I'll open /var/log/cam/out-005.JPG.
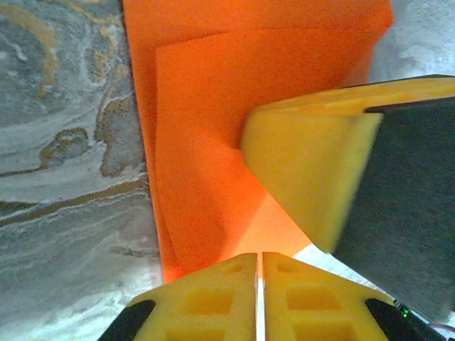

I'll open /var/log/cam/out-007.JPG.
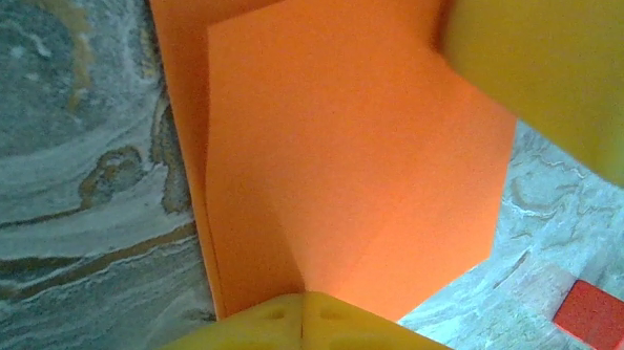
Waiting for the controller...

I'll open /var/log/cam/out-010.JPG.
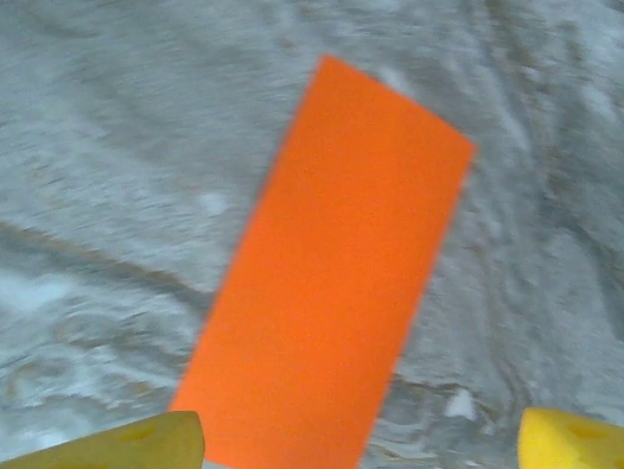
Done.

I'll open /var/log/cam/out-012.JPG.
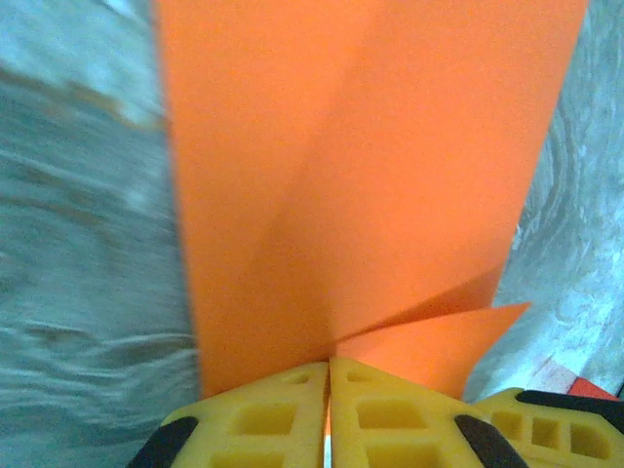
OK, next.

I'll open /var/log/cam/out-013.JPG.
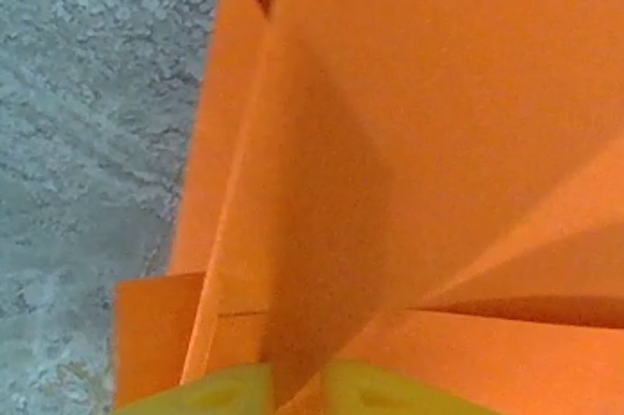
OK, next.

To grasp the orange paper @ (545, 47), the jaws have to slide right.
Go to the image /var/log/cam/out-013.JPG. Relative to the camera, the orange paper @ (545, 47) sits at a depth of 8.8cm.
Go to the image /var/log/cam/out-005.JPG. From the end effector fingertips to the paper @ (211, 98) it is 5.2cm.
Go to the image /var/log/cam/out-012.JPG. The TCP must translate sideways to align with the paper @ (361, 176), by 0.7cm to the right.
